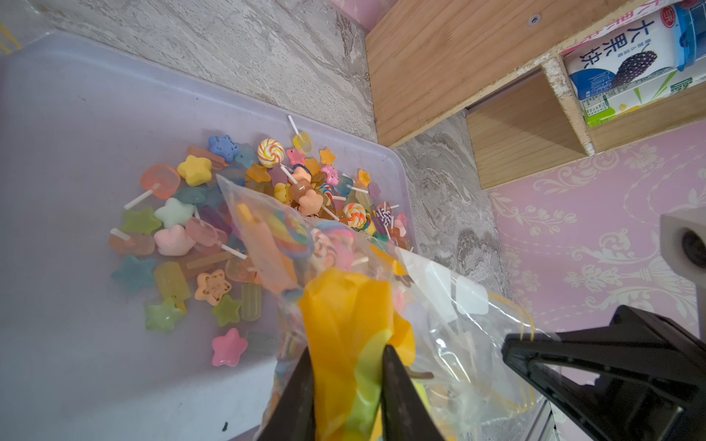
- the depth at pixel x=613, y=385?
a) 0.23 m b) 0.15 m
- b) 0.15 m
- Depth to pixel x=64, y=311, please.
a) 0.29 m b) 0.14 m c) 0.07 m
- b) 0.14 m
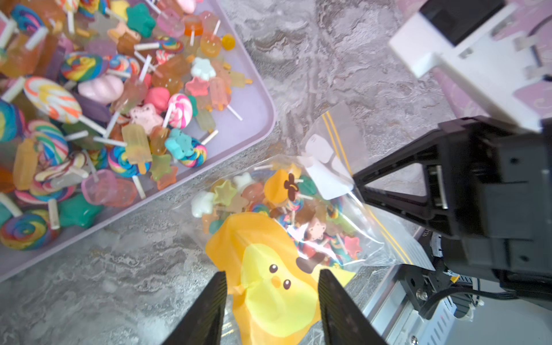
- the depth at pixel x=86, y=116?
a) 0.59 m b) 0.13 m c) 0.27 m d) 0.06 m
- b) 0.13 m
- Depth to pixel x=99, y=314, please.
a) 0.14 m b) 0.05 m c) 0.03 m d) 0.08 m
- a) 0.14 m
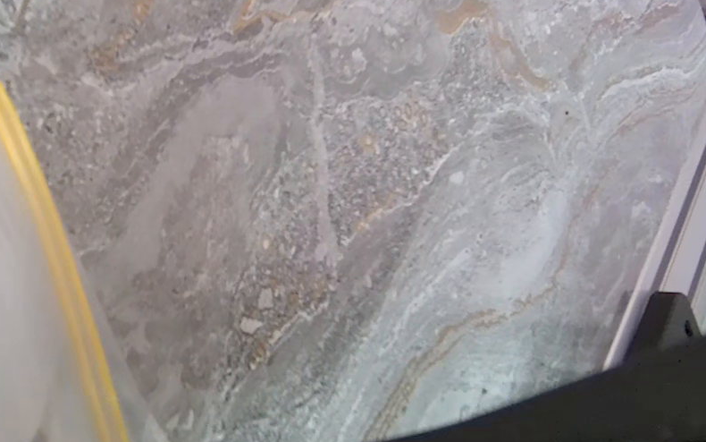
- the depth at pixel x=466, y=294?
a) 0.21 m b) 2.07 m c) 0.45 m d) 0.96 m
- a) 0.21 m
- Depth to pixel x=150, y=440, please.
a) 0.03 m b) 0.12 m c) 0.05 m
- b) 0.12 m
